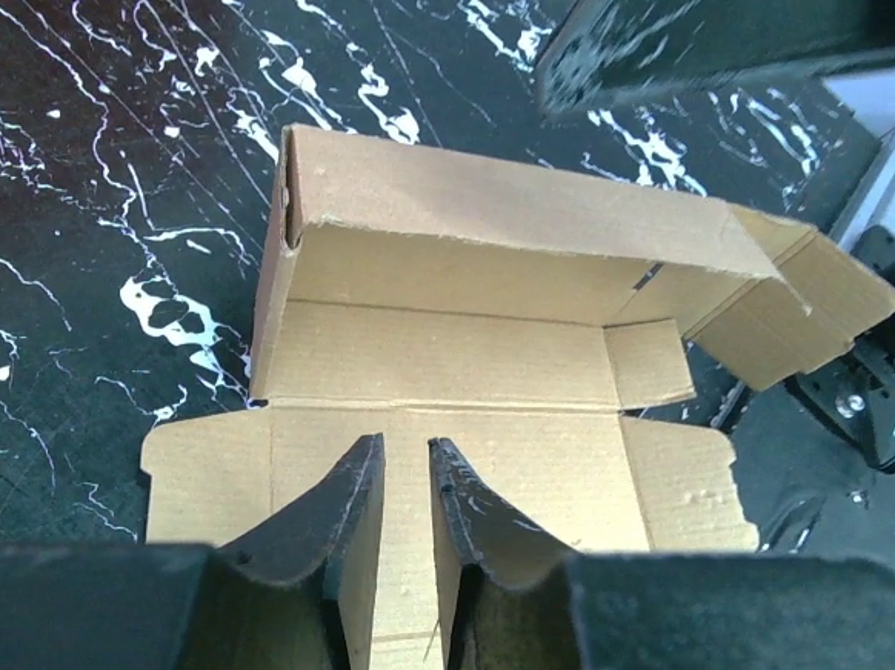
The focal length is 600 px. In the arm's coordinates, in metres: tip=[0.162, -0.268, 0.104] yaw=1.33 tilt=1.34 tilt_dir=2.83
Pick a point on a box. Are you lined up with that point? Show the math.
Box: at (494, 306)
Spot straight below the gripper: (328, 528)
Error right in the image: about 0.071 m
Error up in the image: about 0.110 m
Image right, in the arm's axes = (cos(yaw), sin(yaw)) = (cos(1.33), sin(1.33)) = (0.238, 0.971)
Image up, in the arm's axes = (-sin(yaw), cos(yaw)) = (-0.971, 0.238)
Move = error right * image right + error up * image up = 0.071 * (0.238, 0.971) + 0.110 * (-0.971, 0.238) = (-0.090, 0.095) m
Target = tip + move = (0.162, -0.268) + (-0.090, 0.095) = (0.072, -0.173) m
Length of the move = sqrt((-0.090)^2 + 0.095^2) = 0.131 m
Lined up (within 0.02 m)? 0.131 >= 0.02, so no
